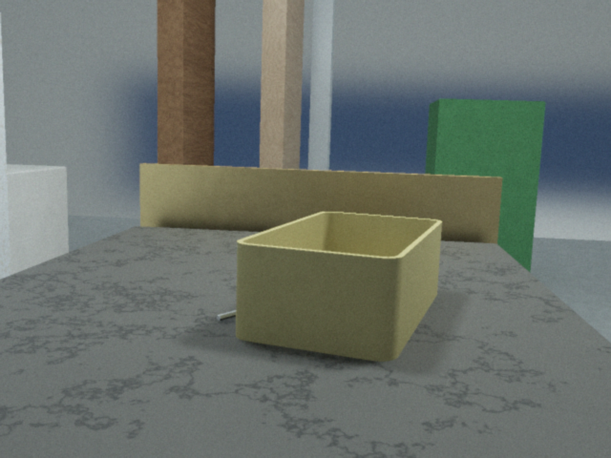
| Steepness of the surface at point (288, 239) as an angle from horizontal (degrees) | 90° |
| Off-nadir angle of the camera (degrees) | 81° |
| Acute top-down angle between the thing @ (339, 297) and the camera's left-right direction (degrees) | 70° |
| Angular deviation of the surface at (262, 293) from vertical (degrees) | 0° |
